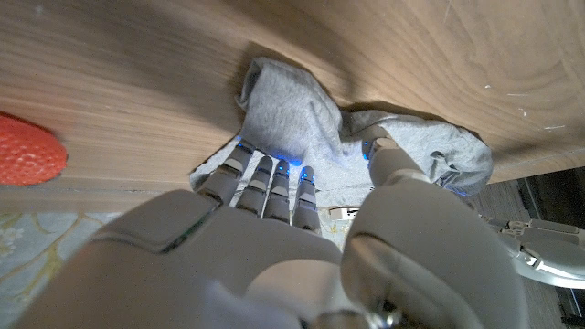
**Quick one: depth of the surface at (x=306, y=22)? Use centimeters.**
9 cm.

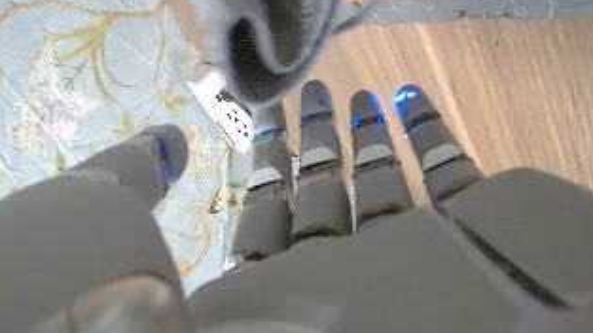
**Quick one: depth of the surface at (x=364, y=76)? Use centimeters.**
35 cm.

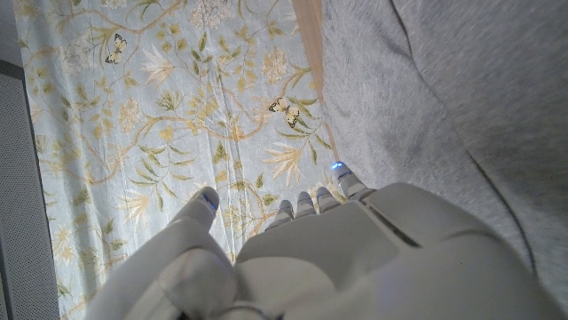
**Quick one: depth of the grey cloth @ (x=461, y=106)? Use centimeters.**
12 cm.

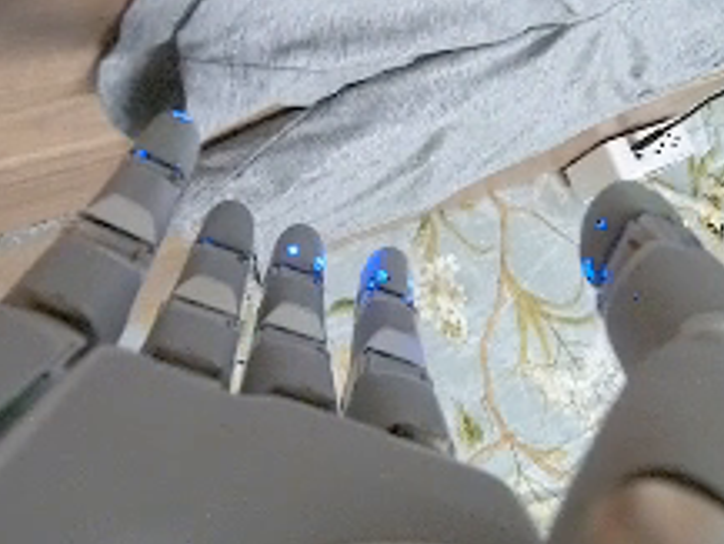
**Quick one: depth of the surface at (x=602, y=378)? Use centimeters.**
80 cm.

